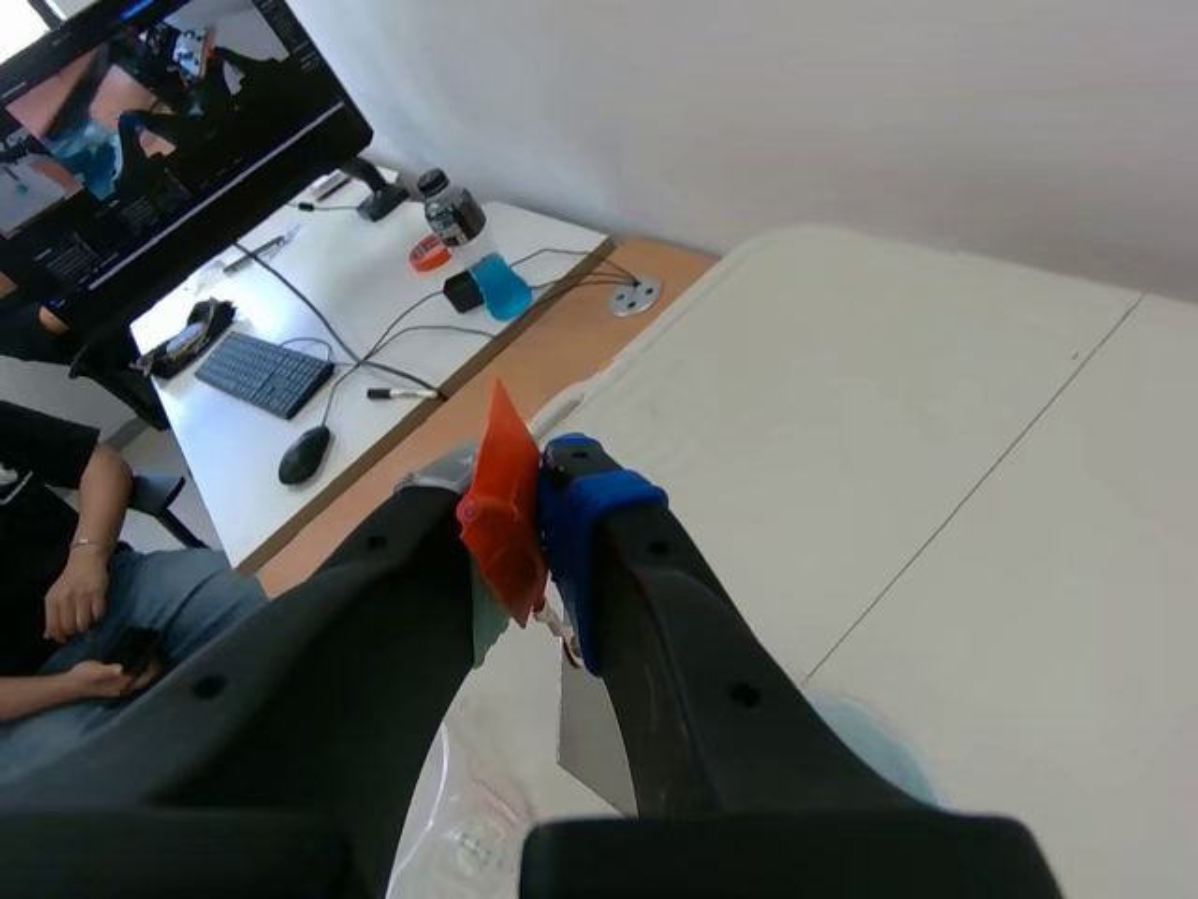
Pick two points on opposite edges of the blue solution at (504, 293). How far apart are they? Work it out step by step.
Actual size ~ 9.2 cm
Edges: (475, 264), (523, 312)
Size in the image = sqrt((523 - 475)**2 + (312 - 264)**2) = 68 px
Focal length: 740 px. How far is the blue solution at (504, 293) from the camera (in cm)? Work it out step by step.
Distance = focal length * actual size / size in the image = 740 * 9.2 / 68 = 100.1 cm
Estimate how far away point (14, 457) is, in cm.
119.9
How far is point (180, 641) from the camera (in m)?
1.177
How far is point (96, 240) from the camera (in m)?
1.149
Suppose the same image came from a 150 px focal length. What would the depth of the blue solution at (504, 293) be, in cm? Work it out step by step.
Distance = focal length * actual size / size in the image = 150 * 9.2 / 68 = 20.3 cm
